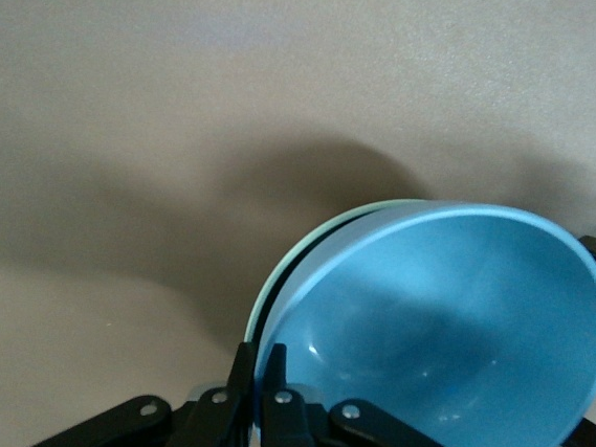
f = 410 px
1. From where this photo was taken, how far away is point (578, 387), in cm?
16.6 centimetres
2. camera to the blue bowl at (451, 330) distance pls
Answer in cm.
20.2 centimetres
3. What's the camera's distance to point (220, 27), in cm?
15.9 centimetres
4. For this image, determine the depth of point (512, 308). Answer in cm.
18.2 centimetres
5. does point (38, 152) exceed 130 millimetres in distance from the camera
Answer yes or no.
yes
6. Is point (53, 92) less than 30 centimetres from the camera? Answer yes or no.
yes
